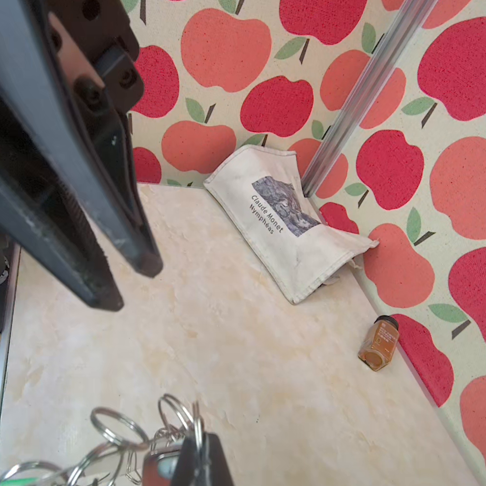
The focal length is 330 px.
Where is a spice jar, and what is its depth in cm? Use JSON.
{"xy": [376, 351], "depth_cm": 58.9}
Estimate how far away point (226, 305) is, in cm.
60.9
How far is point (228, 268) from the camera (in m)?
0.669
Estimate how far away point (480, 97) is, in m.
0.568
